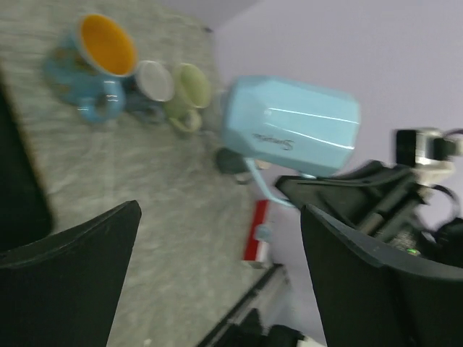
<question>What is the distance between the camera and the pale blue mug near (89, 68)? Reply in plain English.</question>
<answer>From the lens, the pale blue mug near (89, 68) is about 35.2 centimetres away.</answer>
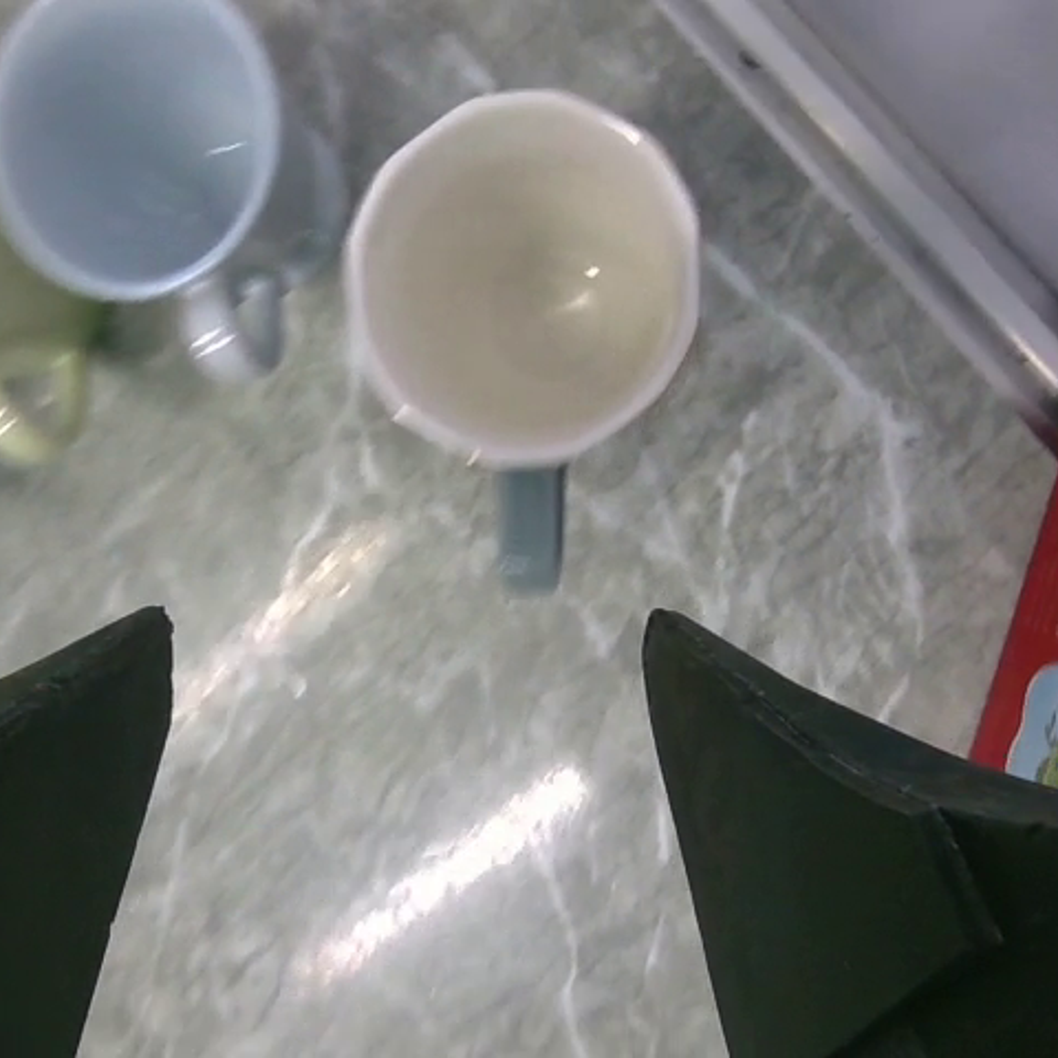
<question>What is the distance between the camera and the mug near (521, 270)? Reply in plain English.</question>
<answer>From the lens, the mug near (521, 270) is about 30.7 centimetres away.</answer>
